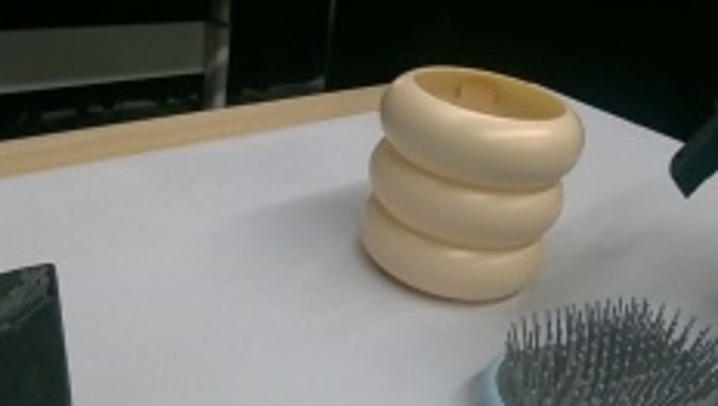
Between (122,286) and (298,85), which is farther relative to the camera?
(298,85)

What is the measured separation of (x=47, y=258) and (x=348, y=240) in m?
0.16

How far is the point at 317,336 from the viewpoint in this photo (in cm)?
30.5

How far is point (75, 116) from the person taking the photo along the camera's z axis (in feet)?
6.63

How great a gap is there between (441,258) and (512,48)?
124.9 cm

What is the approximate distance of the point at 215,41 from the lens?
1856 mm

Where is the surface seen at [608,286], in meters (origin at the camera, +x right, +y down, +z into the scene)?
(0.145, 0.049, 0.394)

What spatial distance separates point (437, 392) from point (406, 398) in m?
0.01

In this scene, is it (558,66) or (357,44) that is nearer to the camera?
(558,66)

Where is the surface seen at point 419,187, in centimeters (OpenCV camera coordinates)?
(2.9, -0.7, 32.5)

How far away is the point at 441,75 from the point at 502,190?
9.1 cm

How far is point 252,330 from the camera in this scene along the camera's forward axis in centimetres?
30.1

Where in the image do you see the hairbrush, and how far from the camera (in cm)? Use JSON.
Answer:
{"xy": [611, 388], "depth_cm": 26.0}

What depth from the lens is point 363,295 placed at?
1.115 feet

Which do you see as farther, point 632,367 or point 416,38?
point 416,38

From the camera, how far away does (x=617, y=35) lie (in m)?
1.29

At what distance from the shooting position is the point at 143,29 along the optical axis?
1.74m

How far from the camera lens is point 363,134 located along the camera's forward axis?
0.53m
